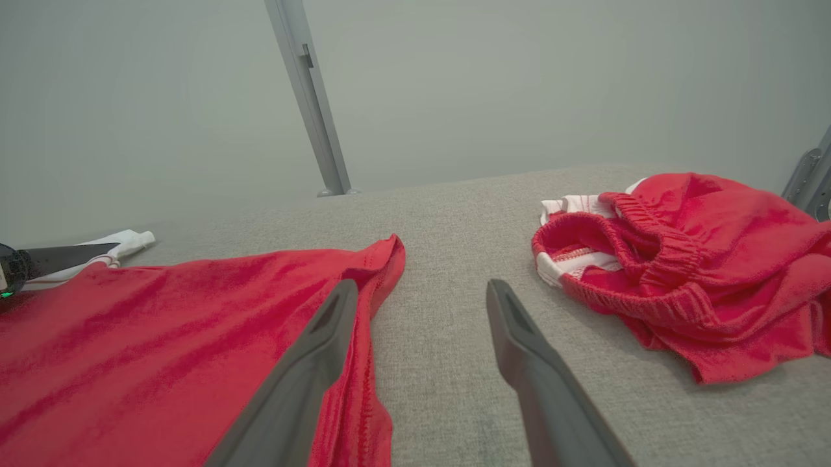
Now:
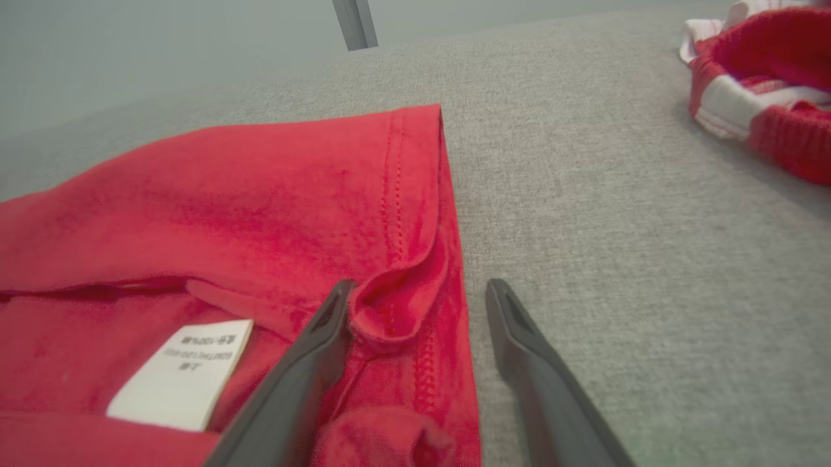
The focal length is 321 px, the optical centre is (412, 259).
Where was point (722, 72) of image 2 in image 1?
[542, 250]
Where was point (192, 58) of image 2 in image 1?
[185, 182]
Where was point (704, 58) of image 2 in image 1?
[534, 240]
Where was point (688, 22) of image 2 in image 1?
[543, 202]
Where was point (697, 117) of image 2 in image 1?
[538, 271]
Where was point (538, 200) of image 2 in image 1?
[439, 327]
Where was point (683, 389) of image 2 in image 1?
[508, 447]
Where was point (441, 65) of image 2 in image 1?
[388, 222]
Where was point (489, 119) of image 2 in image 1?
[415, 268]
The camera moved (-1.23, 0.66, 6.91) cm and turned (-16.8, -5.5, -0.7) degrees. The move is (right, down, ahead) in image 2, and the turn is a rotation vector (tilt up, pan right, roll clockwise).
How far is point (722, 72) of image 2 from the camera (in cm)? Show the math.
Same point in image 1: (542, 250)
Lens distortion: too large to triangulate
Depth ≈ 10.6 cm
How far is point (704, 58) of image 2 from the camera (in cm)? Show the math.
Same point in image 1: (534, 240)
Lens distortion: too large to triangulate
Depth ≈ 11.2 cm
